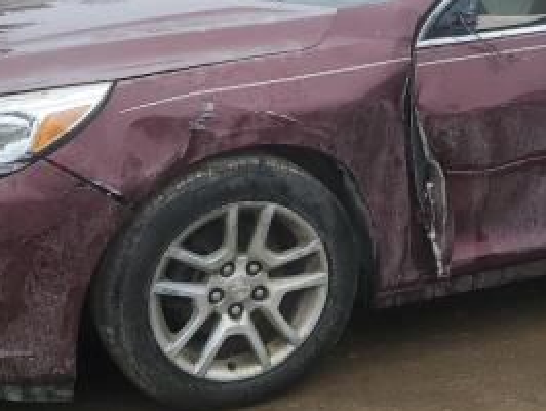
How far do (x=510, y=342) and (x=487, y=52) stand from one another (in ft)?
3.46

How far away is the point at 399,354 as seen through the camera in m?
4.17

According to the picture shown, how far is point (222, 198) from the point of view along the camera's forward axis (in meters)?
3.53

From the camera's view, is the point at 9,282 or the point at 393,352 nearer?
the point at 9,282

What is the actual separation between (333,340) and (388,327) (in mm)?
634

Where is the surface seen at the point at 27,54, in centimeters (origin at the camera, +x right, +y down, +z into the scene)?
(-70, -43, 357)

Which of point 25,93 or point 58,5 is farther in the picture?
point 58,5

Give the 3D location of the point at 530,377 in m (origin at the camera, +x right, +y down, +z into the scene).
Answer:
(0.85, 0.57, 3.96)

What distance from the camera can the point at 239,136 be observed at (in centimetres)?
352

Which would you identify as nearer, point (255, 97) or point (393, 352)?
point (255, 97)

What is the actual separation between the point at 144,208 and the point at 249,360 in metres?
0.61

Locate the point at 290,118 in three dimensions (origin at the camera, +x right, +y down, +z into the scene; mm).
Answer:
(52, -256, 3576)

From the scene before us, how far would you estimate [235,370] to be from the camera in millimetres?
3720

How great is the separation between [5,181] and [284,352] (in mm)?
995

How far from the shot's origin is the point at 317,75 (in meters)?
3.65

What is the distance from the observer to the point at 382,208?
3.78 m

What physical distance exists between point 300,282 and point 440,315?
0.98m

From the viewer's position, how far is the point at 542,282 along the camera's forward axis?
4825 mm

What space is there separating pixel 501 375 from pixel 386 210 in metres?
0.70

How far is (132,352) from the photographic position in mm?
3537

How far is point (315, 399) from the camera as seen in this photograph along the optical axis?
151 inches
